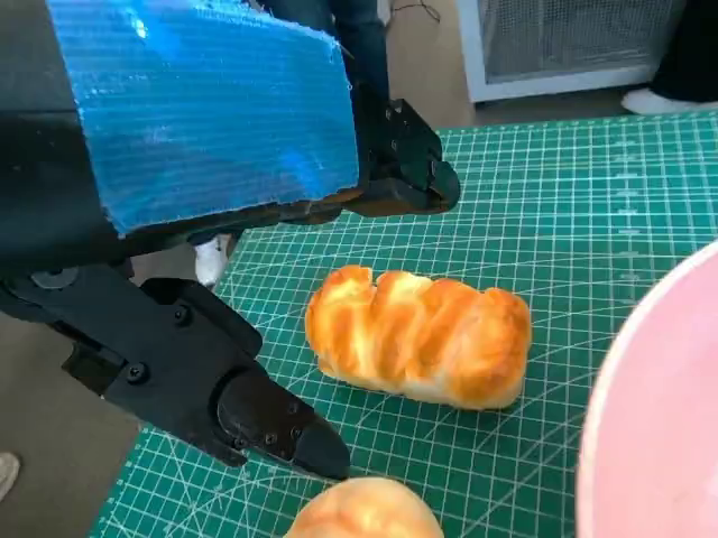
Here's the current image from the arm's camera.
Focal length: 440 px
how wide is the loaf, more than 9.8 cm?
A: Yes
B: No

B

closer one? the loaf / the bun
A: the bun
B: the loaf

A

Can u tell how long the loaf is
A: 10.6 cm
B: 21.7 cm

A

